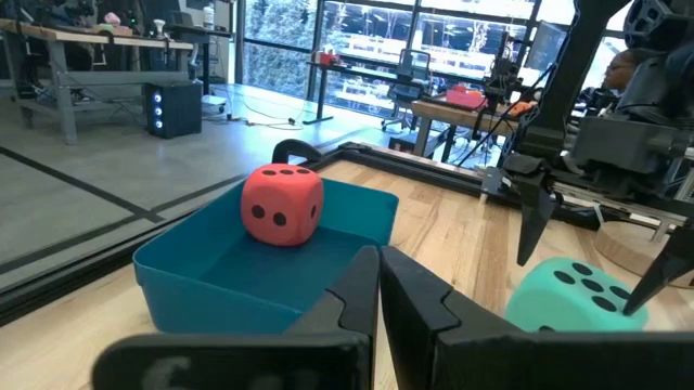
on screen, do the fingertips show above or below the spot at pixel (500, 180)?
below
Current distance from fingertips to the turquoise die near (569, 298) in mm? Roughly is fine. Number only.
241
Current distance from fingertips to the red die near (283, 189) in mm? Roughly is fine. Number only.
296
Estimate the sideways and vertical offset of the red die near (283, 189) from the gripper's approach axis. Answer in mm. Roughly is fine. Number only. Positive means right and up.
-84, -69
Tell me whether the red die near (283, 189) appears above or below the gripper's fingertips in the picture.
above
